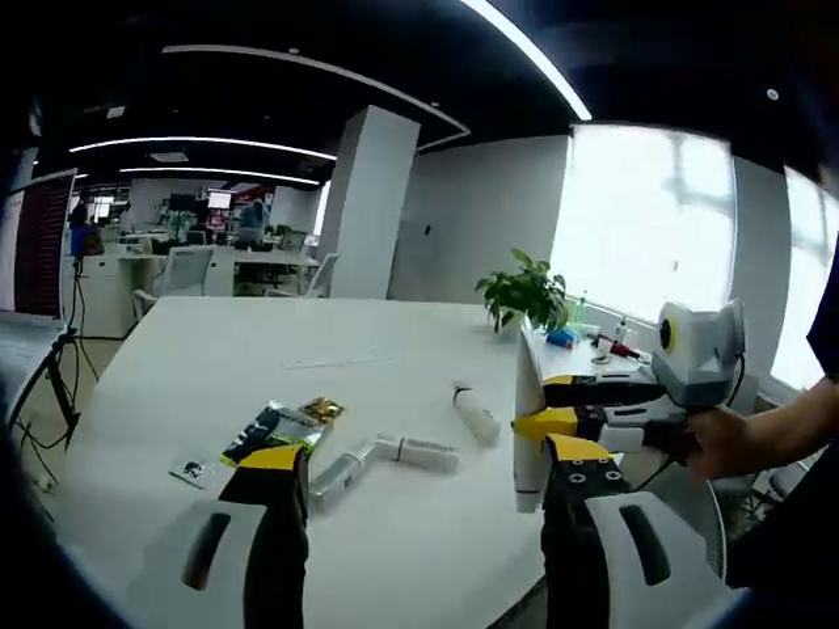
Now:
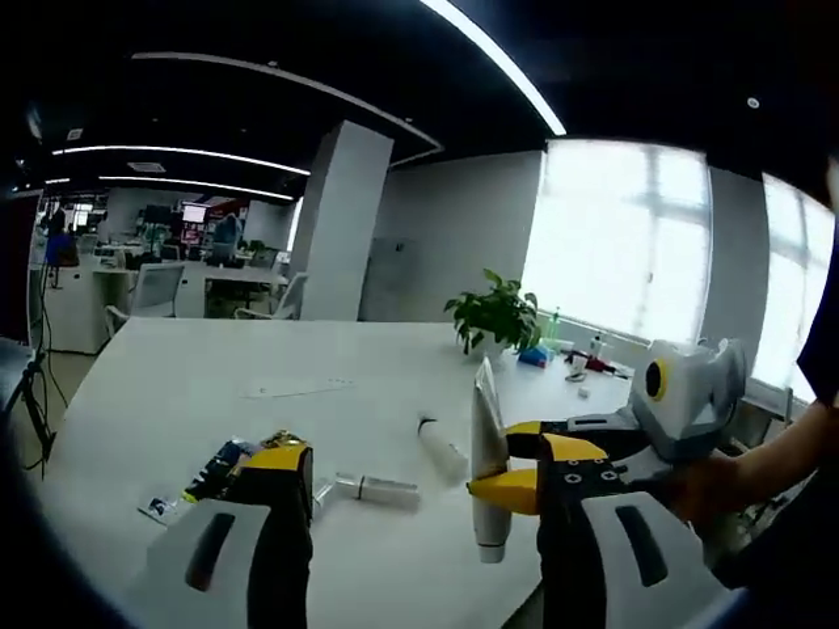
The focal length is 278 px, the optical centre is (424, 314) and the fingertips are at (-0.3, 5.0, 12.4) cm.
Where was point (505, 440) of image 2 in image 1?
[543, 392]
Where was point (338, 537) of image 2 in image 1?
[377, 497]
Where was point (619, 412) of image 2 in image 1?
[640, 369]
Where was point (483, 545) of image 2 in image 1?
[521, 492]
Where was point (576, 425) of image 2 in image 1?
[603, 378]
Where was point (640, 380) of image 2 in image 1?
[656, 340]
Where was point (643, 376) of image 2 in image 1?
[658, 335]
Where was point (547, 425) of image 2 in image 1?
[577, 378]
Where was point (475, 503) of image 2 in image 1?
[516, 444]
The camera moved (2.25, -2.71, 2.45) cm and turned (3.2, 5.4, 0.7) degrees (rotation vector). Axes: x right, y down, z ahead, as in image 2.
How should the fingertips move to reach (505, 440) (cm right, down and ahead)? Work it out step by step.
In image 1: (543, 392)
Lens distortion: too large to triangulate
Depth by eye ≈ 15.5 cm
Right of the camera ≈ 5.0 cm
Down from the camera ≈ 7.9 cm
Offset = (right, down, depth) − fingertips = (5.0, 7.9, 15.5) − (-0.3, 5.0, 12.4) = (5.3, 2.9, 3.1) cm
Is that point where the fingertips would close? no
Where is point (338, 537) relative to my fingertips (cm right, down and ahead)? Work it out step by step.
In image 1: (377, 497)
Lens distortion: too large to triangulate
Depth by eye ≈ 24.2 cm
Right of the camera ≈ -10.3 cm
Down from the camera ≈ 26.9 cm
Offset = (right, down, depth) − fingertips = (-10.3, 26.9, 24.2) − (-0.3, 5.0, 12.4) = (-10.0, 21.9, 11.8) cm
Is that point where the fingertips would close? no
